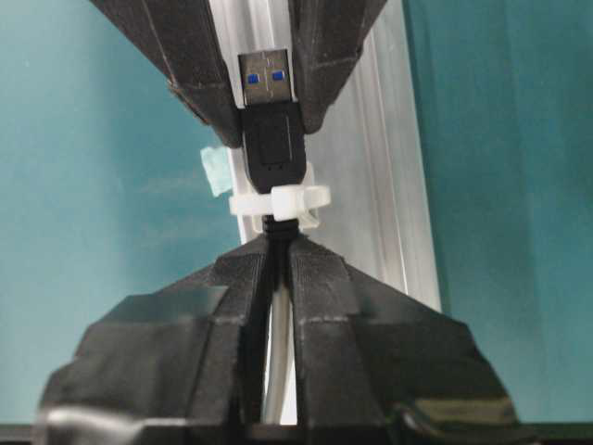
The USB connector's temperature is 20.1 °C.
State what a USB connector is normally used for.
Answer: It is used to connect devices so they can transfer data or receive power.
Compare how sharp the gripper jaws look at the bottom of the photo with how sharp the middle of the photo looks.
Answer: The jaws at the bottom are blurry, while the middle of the photo is in better focus.
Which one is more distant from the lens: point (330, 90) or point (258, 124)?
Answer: point (258, 124)
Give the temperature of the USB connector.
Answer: 20.1 °C
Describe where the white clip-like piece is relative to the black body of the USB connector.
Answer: The white clip-like piece is just below the black body of the USB connector.
